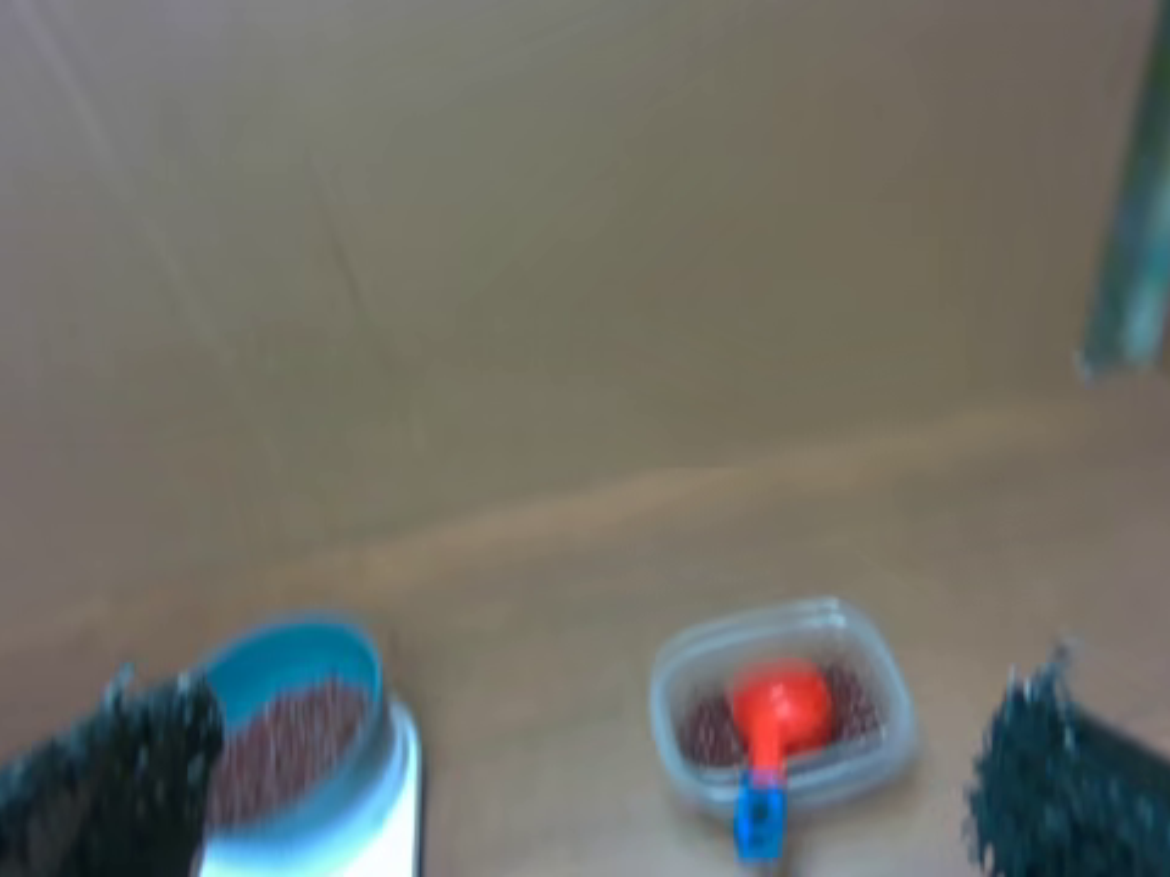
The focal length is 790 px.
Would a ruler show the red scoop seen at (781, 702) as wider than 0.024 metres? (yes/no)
Yes
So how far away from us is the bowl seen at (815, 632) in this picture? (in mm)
544 millimetres
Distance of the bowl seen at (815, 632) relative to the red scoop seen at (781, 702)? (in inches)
2.2 inches
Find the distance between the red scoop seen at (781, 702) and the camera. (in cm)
51.5 centimetres
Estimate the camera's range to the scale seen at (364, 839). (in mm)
530 millimetres
